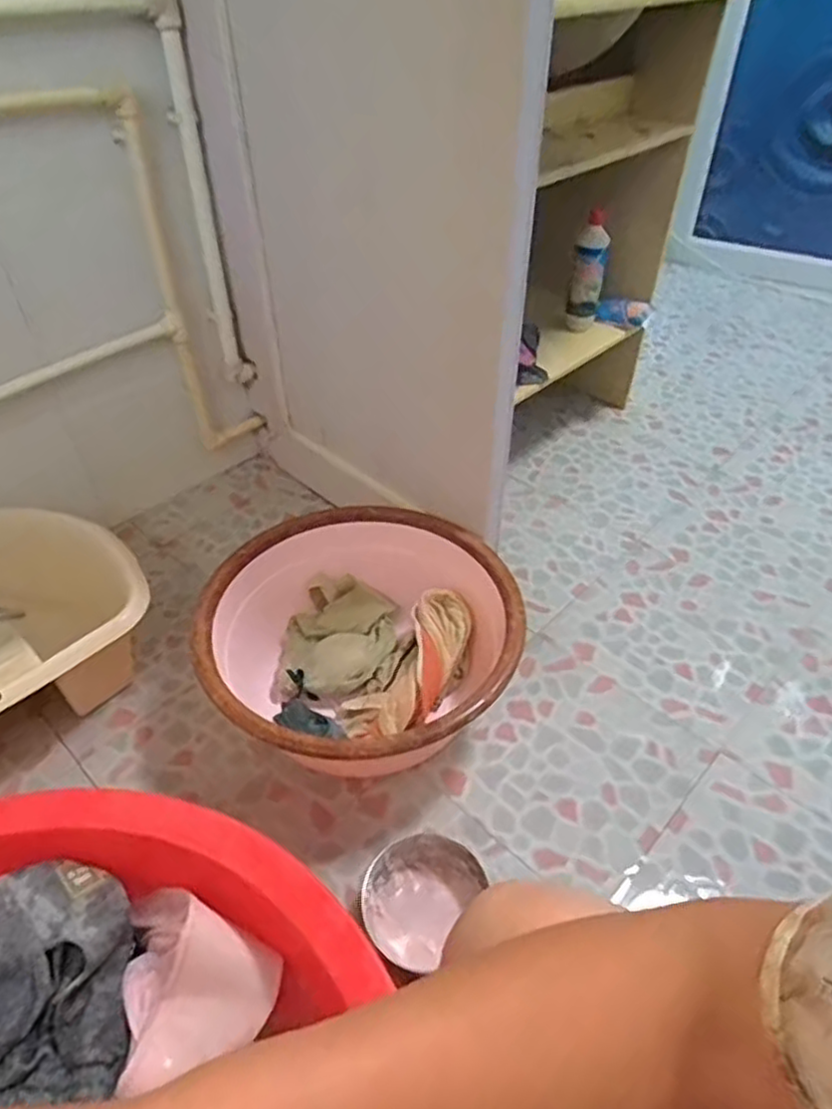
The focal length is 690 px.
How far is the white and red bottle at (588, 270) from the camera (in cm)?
126.9
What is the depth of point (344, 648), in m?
0.964
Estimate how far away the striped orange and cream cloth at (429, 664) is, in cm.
93.2
